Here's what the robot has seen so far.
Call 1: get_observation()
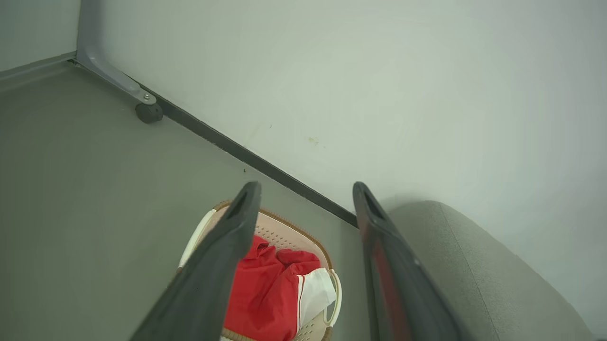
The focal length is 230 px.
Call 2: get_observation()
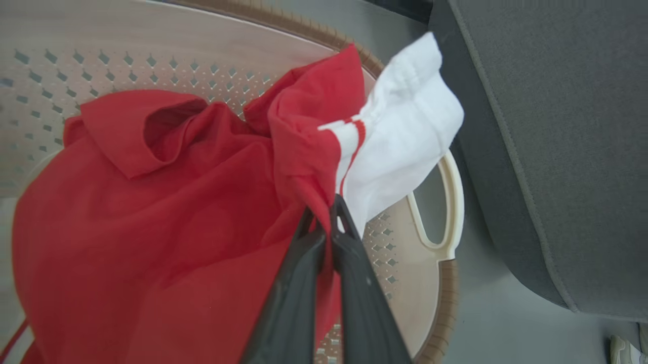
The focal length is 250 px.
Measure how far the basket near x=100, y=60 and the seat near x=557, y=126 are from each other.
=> 42.9 cm.
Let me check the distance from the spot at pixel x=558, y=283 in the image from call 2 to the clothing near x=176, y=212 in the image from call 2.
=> 42.1 cm.
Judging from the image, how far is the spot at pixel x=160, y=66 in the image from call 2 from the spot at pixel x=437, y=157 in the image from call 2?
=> 18.2 cm.
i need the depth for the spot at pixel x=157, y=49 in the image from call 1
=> 54.7 cm.
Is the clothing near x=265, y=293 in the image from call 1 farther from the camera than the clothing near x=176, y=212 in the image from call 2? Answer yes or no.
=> Yes.
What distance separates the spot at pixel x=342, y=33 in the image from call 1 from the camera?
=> 49.2 cm.
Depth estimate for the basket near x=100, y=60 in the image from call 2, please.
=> 13.8 cm.
